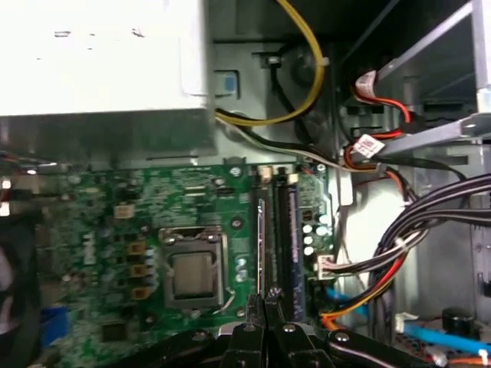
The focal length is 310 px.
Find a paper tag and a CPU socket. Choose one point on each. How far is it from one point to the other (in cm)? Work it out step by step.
Paper tag: at (367, 146), depth ~ 18.8 cm
CPU socket: at (192, 249), depth ~ 24.7 cm
Gap in the image plane ~ 14.1 cm
Depth gap = 24.7 - 18.8 = 5.9 cm
Straight-line distance = sqrt(gap in the image plane**2 + depth gap**2) = sqrt(14.1**2 + 5.9**2) = 15.3 cm
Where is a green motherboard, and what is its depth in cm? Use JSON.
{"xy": [150, 249], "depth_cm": 24.6}
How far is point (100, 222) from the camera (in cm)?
24.9
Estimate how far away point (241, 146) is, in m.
0.266
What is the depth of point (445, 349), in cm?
21.4
